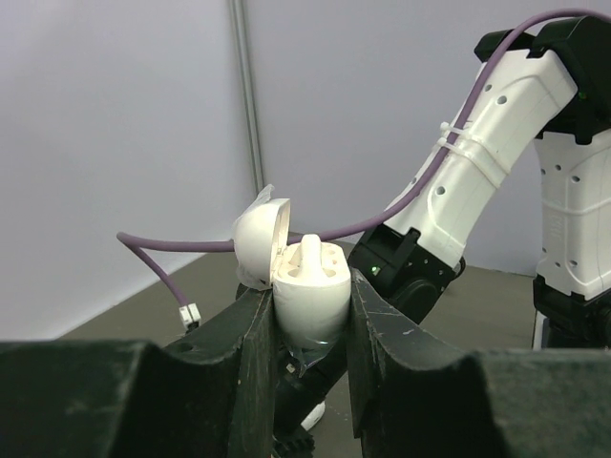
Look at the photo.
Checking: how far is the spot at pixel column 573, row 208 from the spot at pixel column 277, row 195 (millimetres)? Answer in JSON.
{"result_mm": 801}
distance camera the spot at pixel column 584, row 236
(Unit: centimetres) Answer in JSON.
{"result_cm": 38.0}
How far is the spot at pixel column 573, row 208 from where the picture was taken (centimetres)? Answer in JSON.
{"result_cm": 37.2}
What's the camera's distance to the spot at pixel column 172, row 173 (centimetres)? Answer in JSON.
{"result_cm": 84.2}
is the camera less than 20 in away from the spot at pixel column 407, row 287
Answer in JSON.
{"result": true}
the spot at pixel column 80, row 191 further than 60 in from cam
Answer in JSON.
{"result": false}
